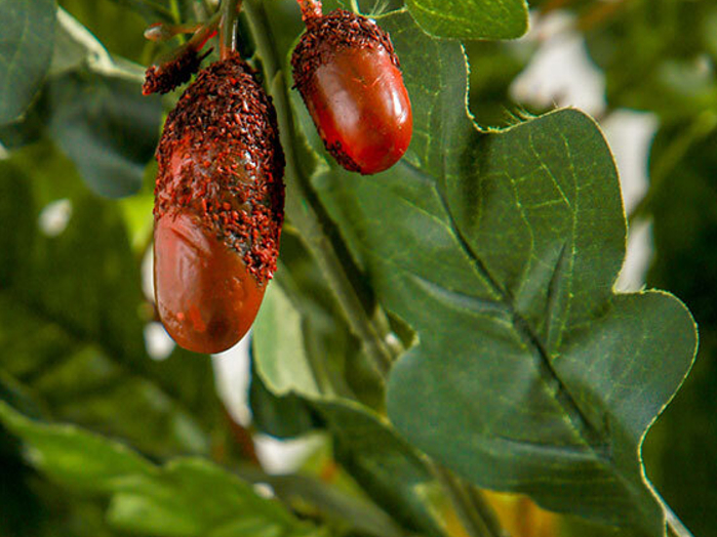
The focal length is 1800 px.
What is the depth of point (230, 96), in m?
0.185
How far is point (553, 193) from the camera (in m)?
0.204
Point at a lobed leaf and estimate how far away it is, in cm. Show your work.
Pixel: (515, 299)
Endpoints: (400, 16), (609, 521)
Size in the image = √((609 - 400)² + (521 - 16)²) = 547 px
Physical size ≈ 6.4 cm
Distance from the camera = focal length × physical size / size in the image = 1800 × 6.4 / 547 = 21.1 cm
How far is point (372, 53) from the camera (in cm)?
18.6
